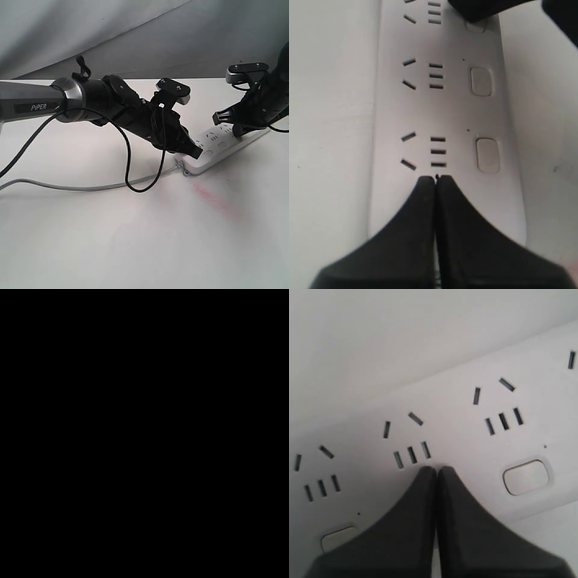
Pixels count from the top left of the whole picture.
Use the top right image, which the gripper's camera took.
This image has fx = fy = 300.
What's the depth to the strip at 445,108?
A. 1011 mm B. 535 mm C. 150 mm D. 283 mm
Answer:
C
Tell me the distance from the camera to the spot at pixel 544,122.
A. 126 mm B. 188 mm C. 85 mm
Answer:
B
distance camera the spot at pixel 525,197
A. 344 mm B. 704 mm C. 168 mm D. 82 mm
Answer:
C
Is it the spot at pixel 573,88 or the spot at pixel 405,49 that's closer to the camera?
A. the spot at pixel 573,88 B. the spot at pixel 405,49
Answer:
B
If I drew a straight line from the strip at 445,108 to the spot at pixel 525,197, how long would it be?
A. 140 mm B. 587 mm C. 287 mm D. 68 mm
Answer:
D
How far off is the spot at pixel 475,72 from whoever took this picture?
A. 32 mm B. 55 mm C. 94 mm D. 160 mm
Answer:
D
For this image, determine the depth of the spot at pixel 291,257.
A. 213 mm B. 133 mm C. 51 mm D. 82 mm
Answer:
B
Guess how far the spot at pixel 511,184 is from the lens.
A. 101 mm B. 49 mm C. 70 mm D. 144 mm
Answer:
D
